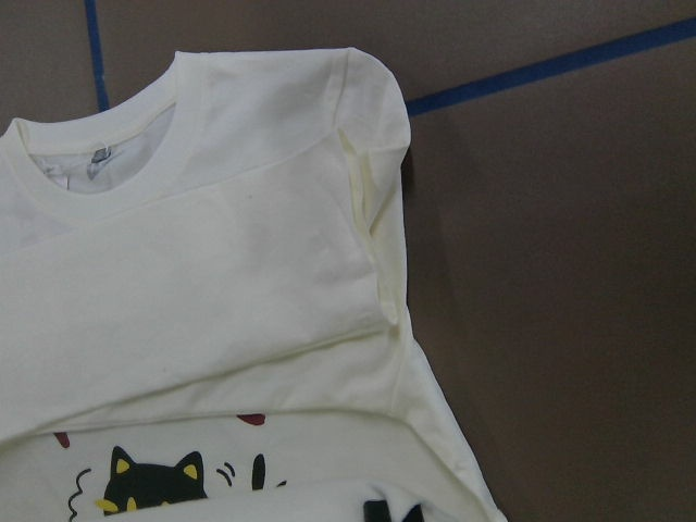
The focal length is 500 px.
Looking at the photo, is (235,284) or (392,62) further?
(235,284)

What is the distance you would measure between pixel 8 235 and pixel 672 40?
1.587 feet

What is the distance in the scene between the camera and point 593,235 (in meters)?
0.274

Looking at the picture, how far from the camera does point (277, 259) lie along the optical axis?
33.3 centimetres

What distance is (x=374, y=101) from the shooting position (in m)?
0.314

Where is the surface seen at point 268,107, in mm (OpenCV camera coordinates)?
(-55, -103, 340)

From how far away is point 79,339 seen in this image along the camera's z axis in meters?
0.382

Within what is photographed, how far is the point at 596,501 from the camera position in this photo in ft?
0.879

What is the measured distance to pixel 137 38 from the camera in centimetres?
38.0

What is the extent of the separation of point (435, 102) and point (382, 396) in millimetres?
181

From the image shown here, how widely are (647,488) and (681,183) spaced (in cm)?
16.0

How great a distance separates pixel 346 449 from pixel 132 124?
28.0 cm

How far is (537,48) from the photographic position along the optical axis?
0.286m

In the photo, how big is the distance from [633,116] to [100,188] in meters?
0.361

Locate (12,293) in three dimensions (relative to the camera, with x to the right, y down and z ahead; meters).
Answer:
(-0.275, 0.027, 0.409)

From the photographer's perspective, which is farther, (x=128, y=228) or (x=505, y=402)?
(x=128, y=228)

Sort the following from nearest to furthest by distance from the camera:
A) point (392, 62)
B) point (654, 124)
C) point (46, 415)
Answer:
point (654, 124) < point (392, 62) < point (46, 415)

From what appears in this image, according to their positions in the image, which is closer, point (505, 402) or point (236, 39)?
point (505, 402)

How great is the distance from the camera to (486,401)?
0.288 meters

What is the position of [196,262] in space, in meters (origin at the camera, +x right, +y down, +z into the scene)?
(-0.107, 0.002, 0.353)

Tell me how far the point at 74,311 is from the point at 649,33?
0.422 meters

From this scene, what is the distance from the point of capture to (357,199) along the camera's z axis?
318 mm

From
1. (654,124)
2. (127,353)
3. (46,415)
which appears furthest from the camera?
(46,415)
